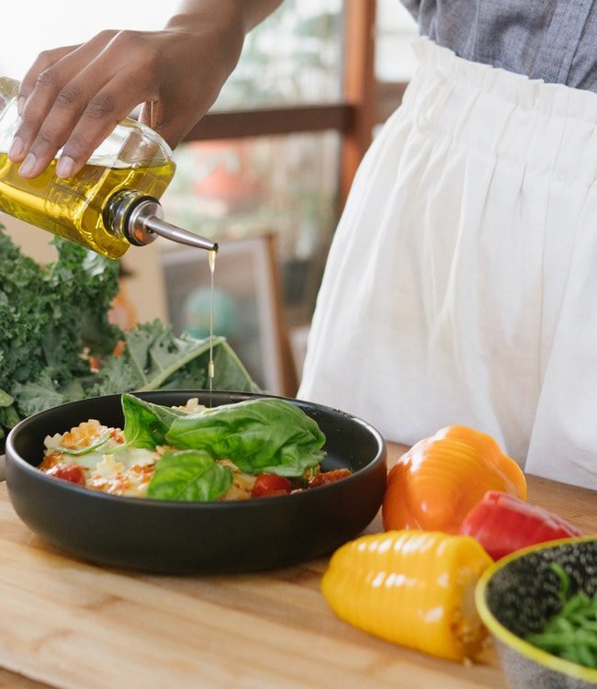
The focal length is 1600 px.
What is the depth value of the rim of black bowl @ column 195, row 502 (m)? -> That's 0.903m.
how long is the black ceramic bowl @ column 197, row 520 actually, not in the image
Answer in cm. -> Maybe 21.3cm.
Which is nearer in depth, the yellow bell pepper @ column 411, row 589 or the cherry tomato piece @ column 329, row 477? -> The yellow bell pepper is closer to the camera.
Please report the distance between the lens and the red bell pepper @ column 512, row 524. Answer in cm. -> Approximately 90.2cm.
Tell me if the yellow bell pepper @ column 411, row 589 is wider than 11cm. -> no
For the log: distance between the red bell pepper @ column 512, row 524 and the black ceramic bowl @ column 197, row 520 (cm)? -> Around 17.8cm.
